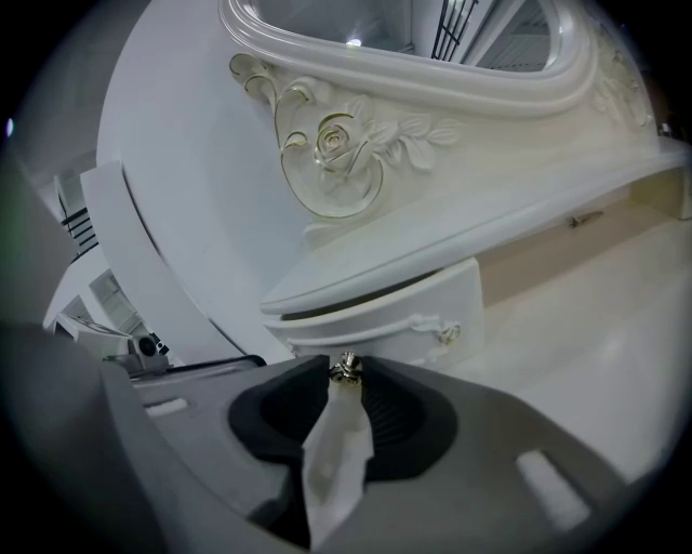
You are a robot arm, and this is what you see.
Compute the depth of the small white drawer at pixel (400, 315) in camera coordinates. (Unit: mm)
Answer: 90
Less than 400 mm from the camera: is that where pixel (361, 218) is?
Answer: Yes
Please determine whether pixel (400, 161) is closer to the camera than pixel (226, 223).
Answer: Yes
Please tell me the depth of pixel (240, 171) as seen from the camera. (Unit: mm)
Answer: 239
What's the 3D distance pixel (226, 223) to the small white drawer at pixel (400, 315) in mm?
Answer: 406
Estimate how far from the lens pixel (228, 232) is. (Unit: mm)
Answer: 324
